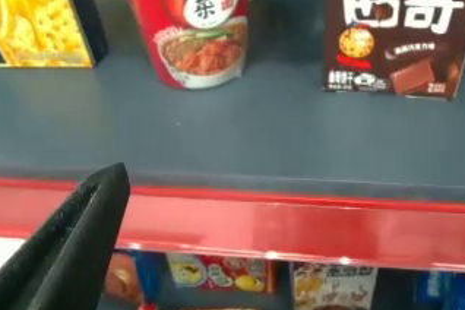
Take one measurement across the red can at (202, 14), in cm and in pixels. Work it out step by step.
Physical size ≈ 6.8 cm
Endpoints: (135, 14), (246, 14)
Size in the image = 246 − 135 = 111 px
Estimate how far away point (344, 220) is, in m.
0.276
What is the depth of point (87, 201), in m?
0.111
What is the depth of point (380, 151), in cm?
29.3
